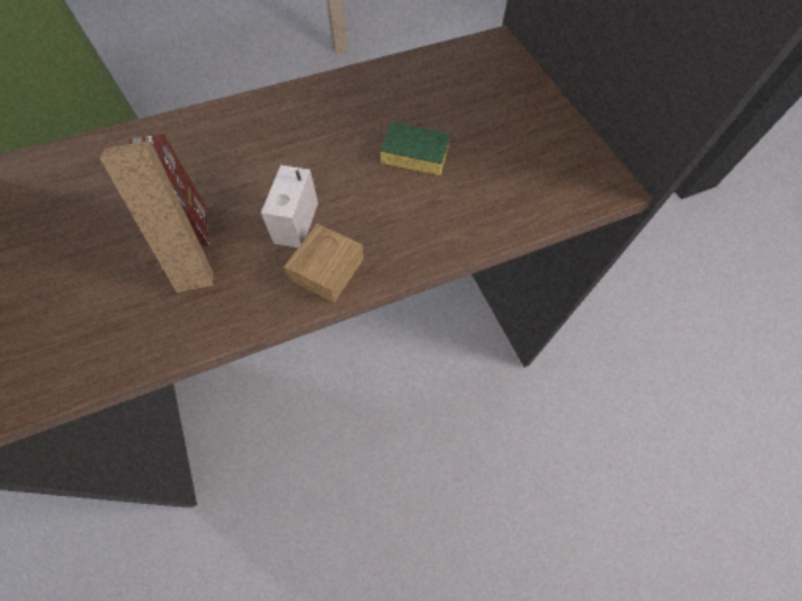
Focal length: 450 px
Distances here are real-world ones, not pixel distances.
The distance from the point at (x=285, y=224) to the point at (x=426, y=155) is 258 millimetres.
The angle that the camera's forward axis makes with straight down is 27°.
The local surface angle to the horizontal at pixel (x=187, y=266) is 70°.
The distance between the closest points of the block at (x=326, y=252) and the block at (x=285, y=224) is 16 millimetres.
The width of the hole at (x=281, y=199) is 22 millimetres.
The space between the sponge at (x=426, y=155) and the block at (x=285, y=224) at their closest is 132 millimetres.
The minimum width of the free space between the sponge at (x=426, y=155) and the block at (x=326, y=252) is 179 millimetres.
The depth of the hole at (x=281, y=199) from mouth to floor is 11 millimetres.
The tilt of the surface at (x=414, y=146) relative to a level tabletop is 0°.
